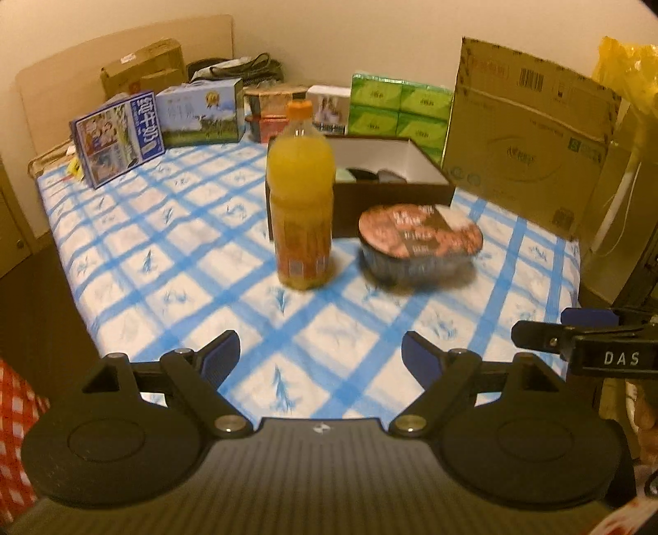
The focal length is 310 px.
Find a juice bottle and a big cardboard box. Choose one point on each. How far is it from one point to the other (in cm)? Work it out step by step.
Juice bottle: at (300, 157), depth ~ 34.8 cm
Big cardboard box: at (531, 131), depth ~ 53.3 cm
Offset in the image plane ~ 53.2 cm
Depth offset = 53.3 - 34.8 = 18.5 cm
Distance = sqrt(offset in the image plane**2 + depth offset**2) = sqrt(53.2**2 + 18.5**2) = 56.3 cm
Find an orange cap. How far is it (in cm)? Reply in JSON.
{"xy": [298, 110], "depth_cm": 32.0}
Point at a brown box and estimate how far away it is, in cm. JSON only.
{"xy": [156, 67], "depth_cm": 113.6}
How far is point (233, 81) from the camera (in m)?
0.848
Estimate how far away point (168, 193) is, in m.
0.691
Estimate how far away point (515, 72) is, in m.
0.482
